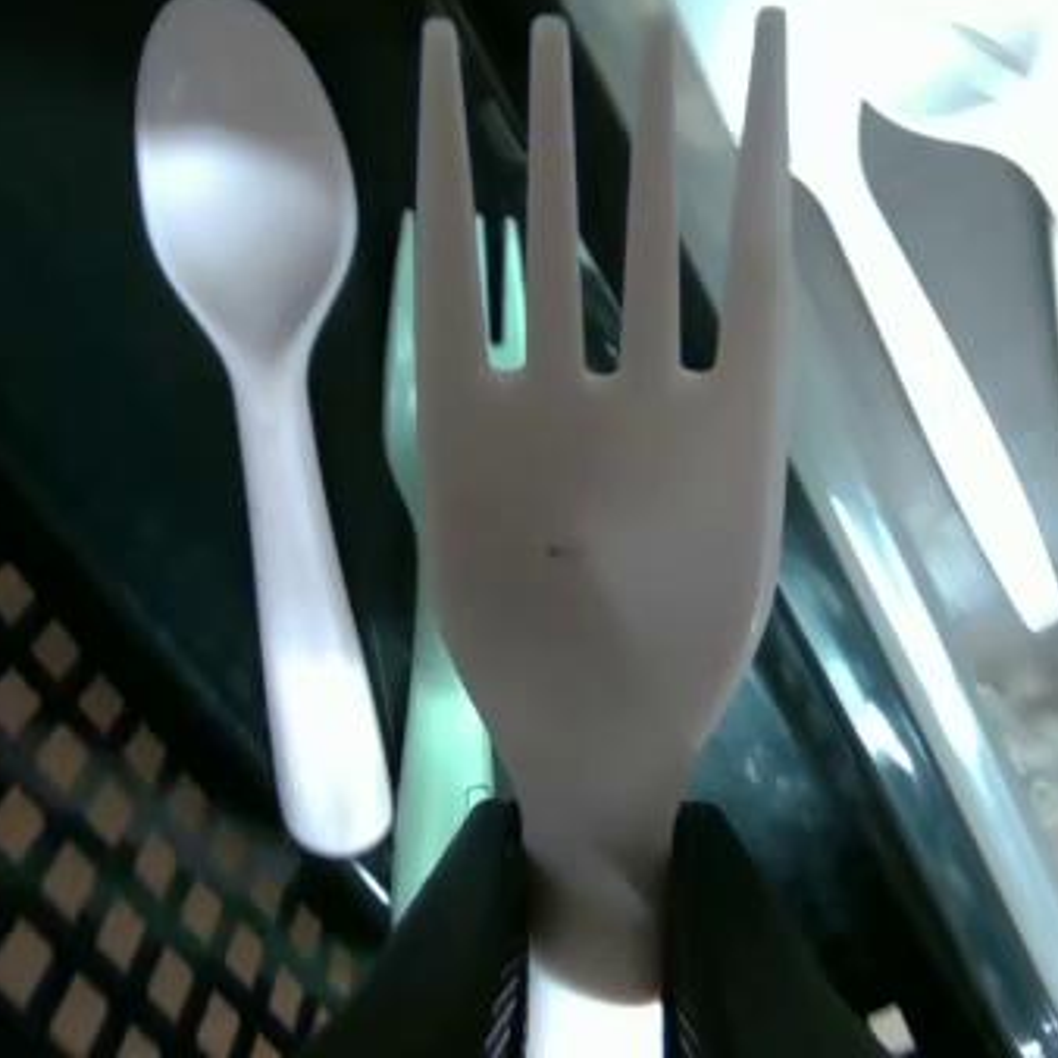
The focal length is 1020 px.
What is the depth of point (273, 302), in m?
0.164
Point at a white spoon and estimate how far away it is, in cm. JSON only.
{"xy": [984, 76], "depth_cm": 16.3}
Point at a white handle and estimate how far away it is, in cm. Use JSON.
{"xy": [336, 806], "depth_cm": 20.1}
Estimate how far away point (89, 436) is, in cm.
17.7
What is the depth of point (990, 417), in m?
0.190
